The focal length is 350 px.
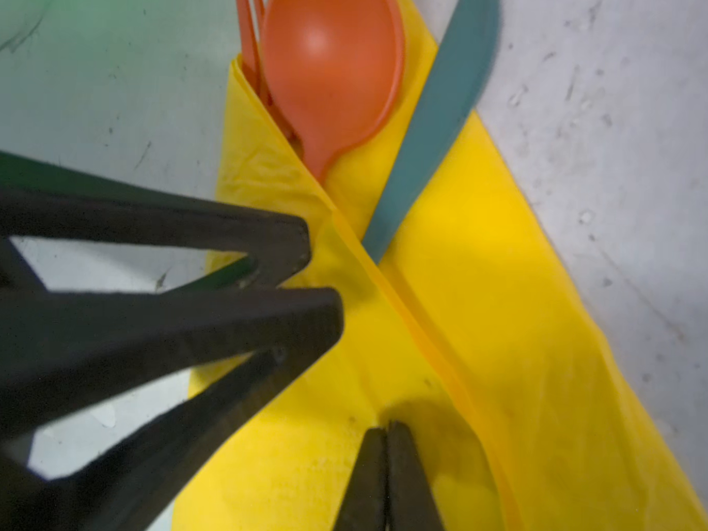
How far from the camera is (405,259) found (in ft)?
0.300

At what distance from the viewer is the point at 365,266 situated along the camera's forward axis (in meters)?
0.095

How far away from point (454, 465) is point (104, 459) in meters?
0.075

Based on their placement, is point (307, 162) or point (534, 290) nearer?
point (534, 290)

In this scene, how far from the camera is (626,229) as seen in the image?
0.234ft

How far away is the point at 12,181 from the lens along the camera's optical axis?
6.7cm

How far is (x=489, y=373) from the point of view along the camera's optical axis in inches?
3.26

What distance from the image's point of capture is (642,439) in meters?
0.071

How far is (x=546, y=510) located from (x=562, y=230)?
5.9cm

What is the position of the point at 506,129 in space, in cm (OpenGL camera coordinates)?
(3.8, 3.1, -8.1)

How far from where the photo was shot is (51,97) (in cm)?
16.7

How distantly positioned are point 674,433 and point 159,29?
0.633 ft

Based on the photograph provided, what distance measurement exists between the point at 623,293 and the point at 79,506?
116mm

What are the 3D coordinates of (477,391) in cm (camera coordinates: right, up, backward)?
(3.0, -2.8, -8.4)

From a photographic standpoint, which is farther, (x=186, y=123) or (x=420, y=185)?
(x=186, y=123)

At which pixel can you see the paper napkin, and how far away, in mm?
[485,321], 83 mm

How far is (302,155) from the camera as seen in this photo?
0.100 m

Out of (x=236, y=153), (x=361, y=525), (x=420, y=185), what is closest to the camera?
(x=361, y=525)
